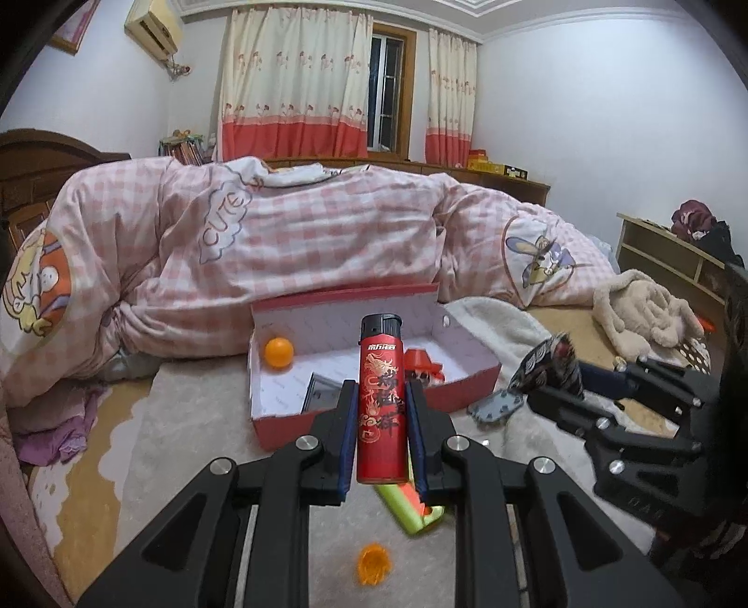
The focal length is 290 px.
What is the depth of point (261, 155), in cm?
204.7
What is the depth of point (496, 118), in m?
2.205
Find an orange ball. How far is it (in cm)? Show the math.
Position in the image: (279, 354)
Opposite edges: (278, 336), (278, 371)
Size in pixels = 371 - 336 = 35 px
Actual size ≈ 4.5 cm
Depth = focal length × actual size / size in pixels = 290 × 4.5 / 35 = 37.3 cm
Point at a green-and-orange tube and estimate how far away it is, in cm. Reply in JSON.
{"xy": [407, 510], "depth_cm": 18.9}
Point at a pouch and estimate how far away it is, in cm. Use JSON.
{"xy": [552, 365], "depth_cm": 13.4}
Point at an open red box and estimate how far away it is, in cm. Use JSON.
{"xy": [284, 430], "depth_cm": 23.9}
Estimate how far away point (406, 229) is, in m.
0.437
